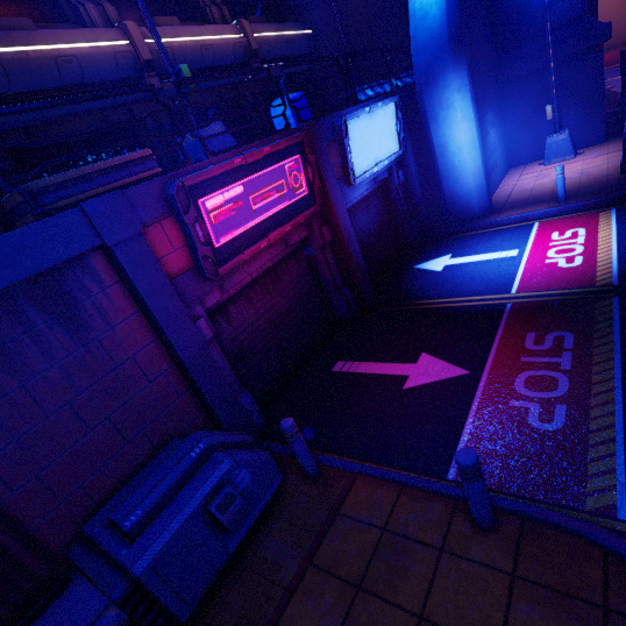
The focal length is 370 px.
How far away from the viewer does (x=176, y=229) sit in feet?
20.0

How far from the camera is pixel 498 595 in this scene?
345cm

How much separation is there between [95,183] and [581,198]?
12.5m

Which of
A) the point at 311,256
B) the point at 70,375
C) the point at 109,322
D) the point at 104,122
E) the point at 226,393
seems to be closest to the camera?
the point at 70,375

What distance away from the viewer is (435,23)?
1139 centimetres

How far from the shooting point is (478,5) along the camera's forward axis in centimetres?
1407

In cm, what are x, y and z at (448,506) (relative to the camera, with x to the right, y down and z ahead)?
(162, 233, 439)

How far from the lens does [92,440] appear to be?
16.1 ft

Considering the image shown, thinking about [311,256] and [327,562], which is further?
[311,256]

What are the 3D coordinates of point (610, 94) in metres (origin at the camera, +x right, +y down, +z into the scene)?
(15.83, -11.57, 20.60)

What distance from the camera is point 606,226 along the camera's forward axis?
9526 millimetres

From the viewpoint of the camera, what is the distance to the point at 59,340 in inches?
185

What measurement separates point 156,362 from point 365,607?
13.9 ft

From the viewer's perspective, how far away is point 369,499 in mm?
4859

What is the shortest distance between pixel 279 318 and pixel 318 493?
4.35 m

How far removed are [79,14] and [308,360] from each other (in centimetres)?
1152

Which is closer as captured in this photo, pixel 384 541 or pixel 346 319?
pixel 384 541

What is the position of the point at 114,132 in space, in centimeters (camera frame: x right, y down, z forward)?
(-607, -551, 1157)

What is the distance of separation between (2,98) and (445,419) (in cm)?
1181

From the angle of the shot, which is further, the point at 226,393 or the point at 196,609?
the point at 226,393

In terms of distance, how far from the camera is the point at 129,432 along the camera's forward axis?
17.4 feet

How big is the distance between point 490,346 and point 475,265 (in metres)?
3.93

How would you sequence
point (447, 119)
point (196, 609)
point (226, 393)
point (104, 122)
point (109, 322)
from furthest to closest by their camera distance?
point (447, 119) > point (104, 122) > point (226, 393) > point (109, 322) > point (196, 609)
